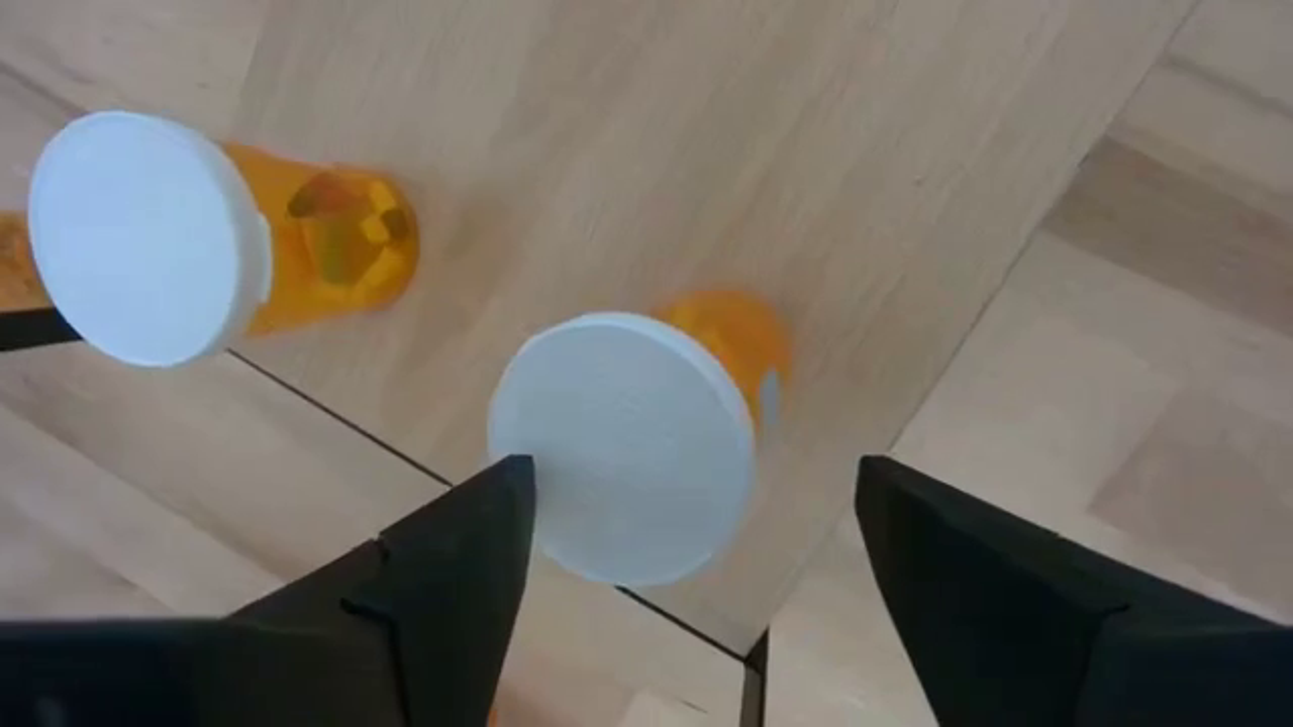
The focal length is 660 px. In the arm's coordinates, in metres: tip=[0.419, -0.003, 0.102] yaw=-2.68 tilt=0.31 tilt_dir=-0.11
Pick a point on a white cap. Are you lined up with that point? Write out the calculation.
White cap: at (150, 231)
Where the gripper would land: (705, 478)
Error right in the picture: about -0.098 m
Error up in the picture: about 0.040 m
Picture right, in the arm's axes = (cos(yaw), sin(yaw)) = (cos(-2.68), sin(-2.68)) = (-0.895, -0.445)
Picture up, in the arm's axes = (-sin(yaw), cos(yaw)) = (0.445, -0.895)
Move = error right * picture right + error up * picture up = -0.098 * (-0.895, -0.445) + 0.040 * (0.445, -0.895) = (0.106, 0.008) m
Goal = tip + move = (0.419, -0.003) + (0.106, 0.008) = (0.525, 0.005) m
Distance to move = sqrt(0.106^2 + 0.008^2) = 0.106 m
Lined up (within 0.02 m)? 0.106 >= 0.02, so no
